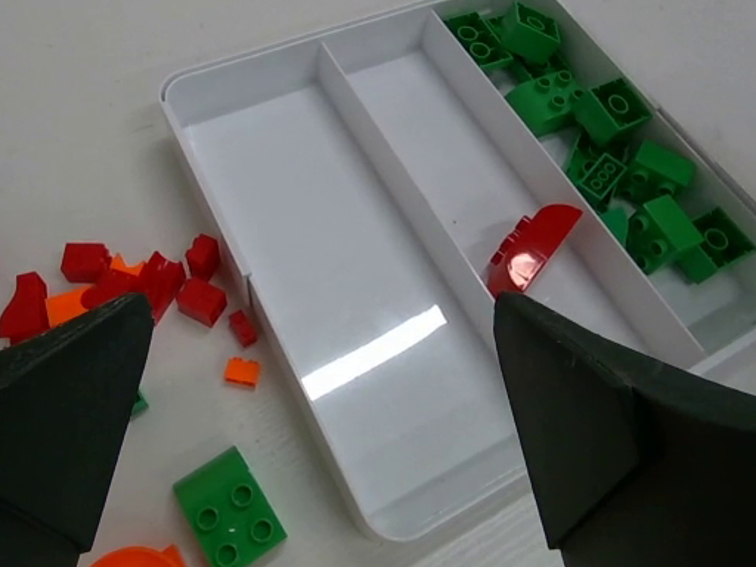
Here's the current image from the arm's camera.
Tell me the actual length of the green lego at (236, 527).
Approx. 4.5 centimeters
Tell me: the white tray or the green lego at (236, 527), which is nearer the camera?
The green lego
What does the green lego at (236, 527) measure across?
Approx. 3.1 centimeters
